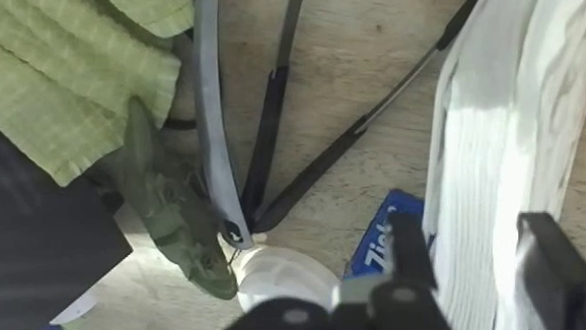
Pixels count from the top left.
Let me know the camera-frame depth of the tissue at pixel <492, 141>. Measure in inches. 7.4 inches
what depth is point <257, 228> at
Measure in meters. 0.510 meters
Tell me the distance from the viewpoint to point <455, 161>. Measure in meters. 0.199 meters
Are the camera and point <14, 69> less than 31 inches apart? yes
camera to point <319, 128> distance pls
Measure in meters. 0.450 meters
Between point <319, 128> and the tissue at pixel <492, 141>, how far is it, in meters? 0.264 meters
